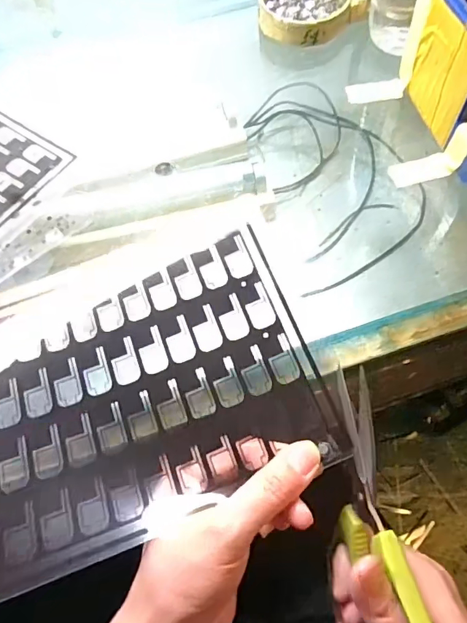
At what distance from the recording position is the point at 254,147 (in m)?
0.585

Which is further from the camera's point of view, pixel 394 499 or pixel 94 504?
pixel 394 499

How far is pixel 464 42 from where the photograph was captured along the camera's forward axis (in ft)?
0.926

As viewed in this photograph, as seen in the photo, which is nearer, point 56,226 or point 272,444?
point 272,444

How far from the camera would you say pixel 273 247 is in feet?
1.628

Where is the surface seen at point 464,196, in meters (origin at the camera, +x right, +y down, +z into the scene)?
(0.268, -0.133, 0.516)

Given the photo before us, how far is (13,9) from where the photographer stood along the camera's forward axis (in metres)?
0.641

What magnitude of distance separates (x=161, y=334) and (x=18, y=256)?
0.416 feet

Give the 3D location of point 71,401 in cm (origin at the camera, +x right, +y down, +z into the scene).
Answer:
(-8.9, 5.0, 26.1)

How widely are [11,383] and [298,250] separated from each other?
32.7 cm

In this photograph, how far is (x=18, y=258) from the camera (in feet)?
1.058

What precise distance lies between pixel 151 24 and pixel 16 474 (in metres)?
0.698

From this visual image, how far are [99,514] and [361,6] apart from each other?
1.475 feet

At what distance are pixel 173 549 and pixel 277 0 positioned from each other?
46.2 centimetres

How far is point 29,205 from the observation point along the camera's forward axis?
0.344 m

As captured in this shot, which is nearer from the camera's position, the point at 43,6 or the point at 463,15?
the point at 463,15

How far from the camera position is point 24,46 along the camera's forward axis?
27.00 inches

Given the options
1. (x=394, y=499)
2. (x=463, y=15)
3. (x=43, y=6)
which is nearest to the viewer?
(x=463, y=15)

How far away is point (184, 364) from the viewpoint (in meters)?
0.265

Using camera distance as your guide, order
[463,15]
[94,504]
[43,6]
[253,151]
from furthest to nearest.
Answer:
1. [43,6]
2. [253,151]
3. [463,15]
4. [94,504]

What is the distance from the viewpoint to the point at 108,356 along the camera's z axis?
27.0 cm

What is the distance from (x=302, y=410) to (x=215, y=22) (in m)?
0.687

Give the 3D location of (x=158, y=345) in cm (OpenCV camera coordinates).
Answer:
(-4.3, 2.0, 27.0)
